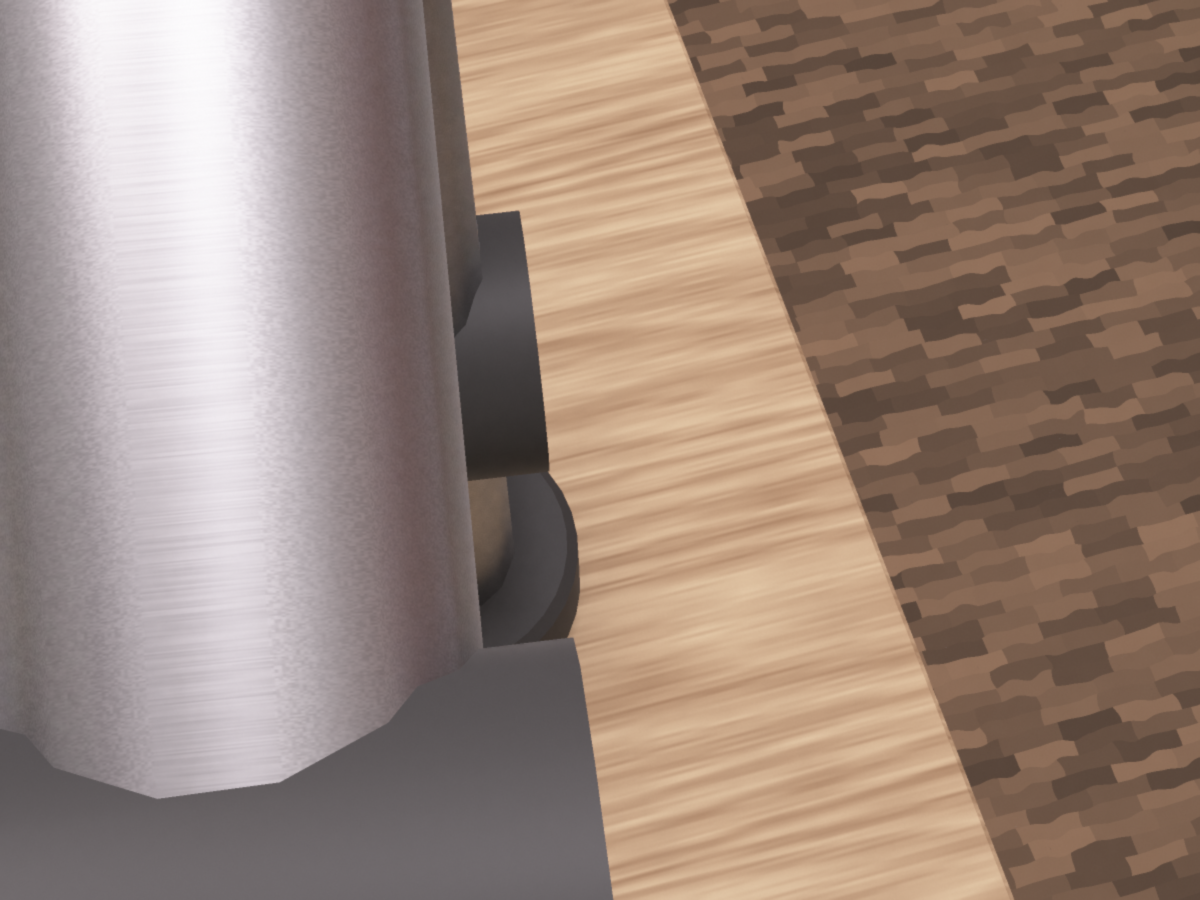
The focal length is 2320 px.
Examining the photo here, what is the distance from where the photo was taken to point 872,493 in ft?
6.191

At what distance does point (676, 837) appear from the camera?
85.8cm

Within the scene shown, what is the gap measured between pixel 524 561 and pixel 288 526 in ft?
1.919

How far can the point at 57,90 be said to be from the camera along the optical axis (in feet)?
0.998

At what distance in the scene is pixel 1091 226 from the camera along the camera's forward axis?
2020mm

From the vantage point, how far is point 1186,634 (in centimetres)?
181.5

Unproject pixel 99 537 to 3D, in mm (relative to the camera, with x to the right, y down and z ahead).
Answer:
(-63, 11, 294)

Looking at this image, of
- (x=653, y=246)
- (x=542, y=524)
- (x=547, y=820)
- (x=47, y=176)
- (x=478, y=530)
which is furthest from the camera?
(x=653, y=246)

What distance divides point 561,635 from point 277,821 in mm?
605

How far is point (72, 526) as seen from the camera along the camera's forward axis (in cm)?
29.6

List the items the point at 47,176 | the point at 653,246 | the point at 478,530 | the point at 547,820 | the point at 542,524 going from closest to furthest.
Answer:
the point at 547,820
the point at 47,176
the point at 478,530
the point at 542,524
the point at 653,246

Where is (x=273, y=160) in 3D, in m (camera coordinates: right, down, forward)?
(-0.043, -0.038, 0.303)

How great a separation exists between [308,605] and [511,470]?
1.536 ft

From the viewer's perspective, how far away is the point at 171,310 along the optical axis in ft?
0.973

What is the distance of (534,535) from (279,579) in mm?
592

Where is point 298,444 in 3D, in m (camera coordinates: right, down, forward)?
(-0.039, -0.001, 0.297)

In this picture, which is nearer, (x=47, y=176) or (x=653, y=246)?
(x=47, y=176)

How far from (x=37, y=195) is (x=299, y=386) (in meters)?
0.043

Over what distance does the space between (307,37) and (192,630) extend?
0.264 feet

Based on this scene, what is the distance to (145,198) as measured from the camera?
0.299 metres

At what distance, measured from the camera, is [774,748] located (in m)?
0.875

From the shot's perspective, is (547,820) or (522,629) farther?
(522,629)

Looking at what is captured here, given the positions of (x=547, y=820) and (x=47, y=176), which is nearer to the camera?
(x=547, y=820)
